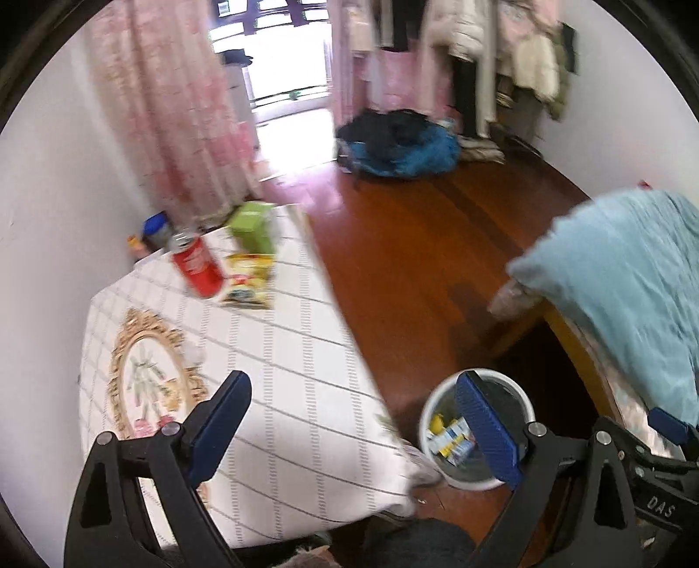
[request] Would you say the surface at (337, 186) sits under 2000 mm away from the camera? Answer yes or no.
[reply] yes
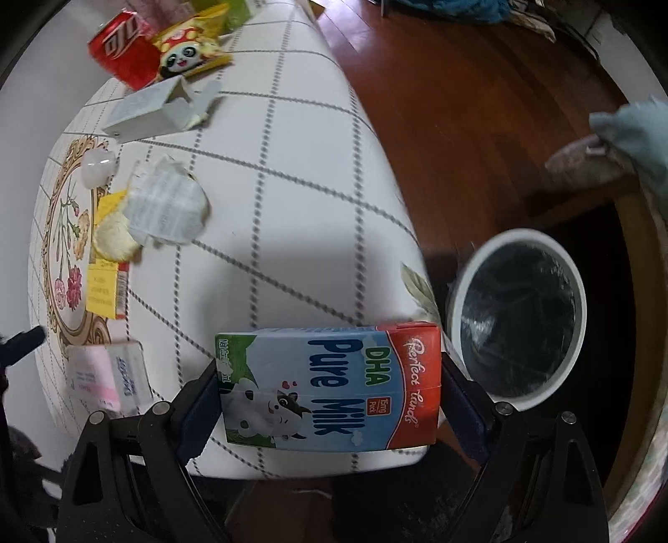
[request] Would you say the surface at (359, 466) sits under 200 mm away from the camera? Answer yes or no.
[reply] yes
